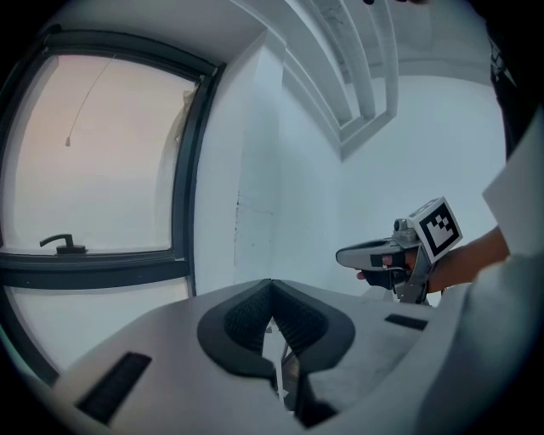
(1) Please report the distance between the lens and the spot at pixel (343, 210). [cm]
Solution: 102.6cm
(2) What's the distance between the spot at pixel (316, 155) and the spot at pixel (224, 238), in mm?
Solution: 593mm
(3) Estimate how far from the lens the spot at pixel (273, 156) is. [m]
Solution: 0.290m
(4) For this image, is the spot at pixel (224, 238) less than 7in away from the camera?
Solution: No
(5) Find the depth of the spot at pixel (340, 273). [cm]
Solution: 101.7cm
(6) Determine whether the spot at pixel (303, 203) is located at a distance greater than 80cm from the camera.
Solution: No
